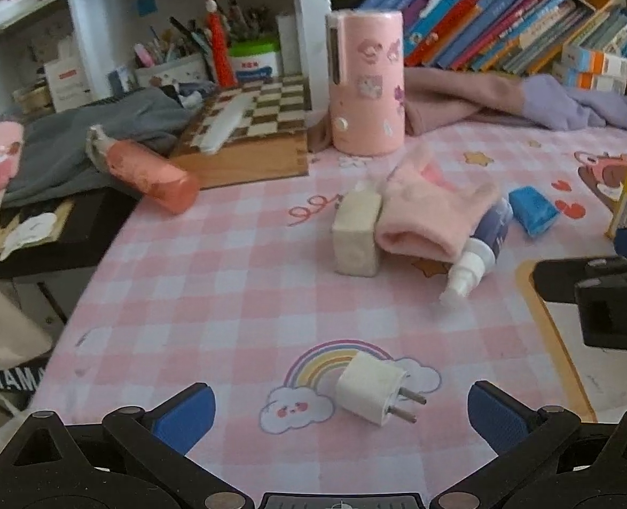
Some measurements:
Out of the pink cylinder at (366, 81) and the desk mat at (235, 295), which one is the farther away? pink cylinder
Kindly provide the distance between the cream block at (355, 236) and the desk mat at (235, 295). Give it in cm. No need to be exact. 10
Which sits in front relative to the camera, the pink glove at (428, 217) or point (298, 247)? pink glove at (428, 217)
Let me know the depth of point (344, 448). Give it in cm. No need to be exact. 19
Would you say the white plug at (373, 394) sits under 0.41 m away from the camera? yes
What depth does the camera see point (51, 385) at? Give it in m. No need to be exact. 0.23
